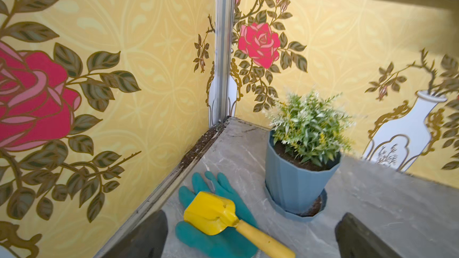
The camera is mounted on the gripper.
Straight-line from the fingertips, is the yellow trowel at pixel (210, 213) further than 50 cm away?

nope

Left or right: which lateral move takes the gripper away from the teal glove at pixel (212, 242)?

right

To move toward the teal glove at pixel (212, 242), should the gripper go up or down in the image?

down

